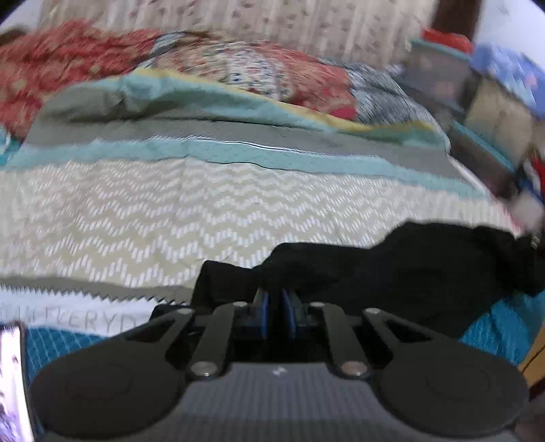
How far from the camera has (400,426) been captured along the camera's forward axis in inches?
1.44

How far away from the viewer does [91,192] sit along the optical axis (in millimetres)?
293

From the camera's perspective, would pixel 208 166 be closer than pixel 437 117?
Yes

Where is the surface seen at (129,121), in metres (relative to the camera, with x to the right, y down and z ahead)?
(-0.369, -0.278, 0.505)

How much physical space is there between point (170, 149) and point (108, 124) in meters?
0.24

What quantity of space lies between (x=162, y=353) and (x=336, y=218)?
34.9cm

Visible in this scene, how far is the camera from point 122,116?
0.50 m

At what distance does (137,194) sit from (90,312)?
0.19 m

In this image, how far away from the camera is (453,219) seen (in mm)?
461

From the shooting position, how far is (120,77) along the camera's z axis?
0.48 m

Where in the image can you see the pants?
[401,272]

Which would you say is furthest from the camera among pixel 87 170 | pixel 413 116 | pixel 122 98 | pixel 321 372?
pixel 413 116

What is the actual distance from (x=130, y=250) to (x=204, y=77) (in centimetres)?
50.3

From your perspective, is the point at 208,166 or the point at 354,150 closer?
the point at 208,166

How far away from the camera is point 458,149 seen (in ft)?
2.90

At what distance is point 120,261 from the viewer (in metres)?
0.23

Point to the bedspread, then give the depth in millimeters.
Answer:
(170, 210), 303 millimeters

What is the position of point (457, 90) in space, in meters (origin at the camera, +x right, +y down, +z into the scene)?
(0.893, -0.716, 0.878)

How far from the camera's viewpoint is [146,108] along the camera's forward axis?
19.92 inches
